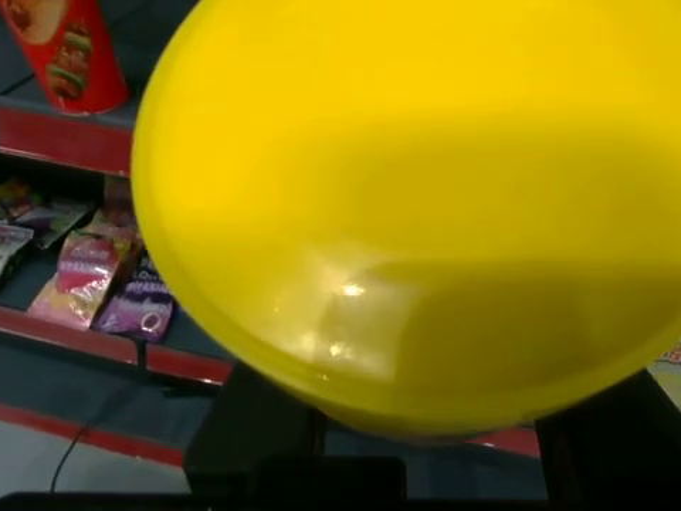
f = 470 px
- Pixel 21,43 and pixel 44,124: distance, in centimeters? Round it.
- It comes to 7 centimeters.
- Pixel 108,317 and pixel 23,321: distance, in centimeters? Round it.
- It comes to 15 centimeters.
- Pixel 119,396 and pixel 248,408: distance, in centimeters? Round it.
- It comes to 116 centimeters.
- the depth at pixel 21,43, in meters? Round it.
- I'd estimate 0.39 meters.
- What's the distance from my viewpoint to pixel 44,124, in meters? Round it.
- Maybe 0.43 meters.
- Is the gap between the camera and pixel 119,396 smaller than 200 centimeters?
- Yes.
